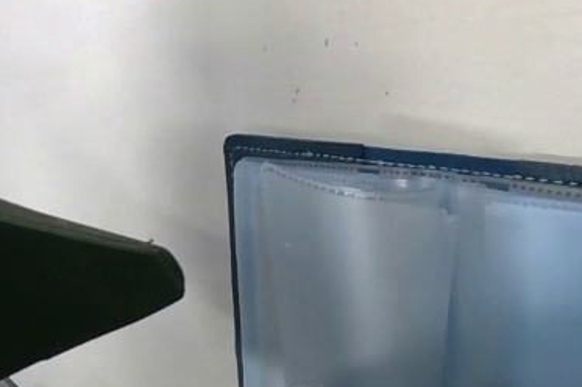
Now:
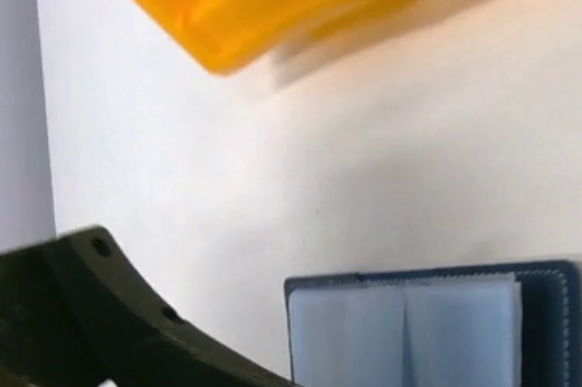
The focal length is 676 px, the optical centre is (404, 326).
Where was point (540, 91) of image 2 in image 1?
out of view
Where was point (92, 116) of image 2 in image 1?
out of view
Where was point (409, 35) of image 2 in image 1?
out of view
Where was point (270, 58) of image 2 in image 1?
out of view
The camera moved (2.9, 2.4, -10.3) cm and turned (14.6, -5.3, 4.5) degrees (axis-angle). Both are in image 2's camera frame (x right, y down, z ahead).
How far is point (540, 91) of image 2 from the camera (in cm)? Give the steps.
Same point in image 1: out of view, so can't triangulate
Depth by eye ≈ 19.5 cm
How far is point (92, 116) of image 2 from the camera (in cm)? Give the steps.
Same point in image 1: out of view, so can't triangulate
Depth by eye ≈ 53.4 cm
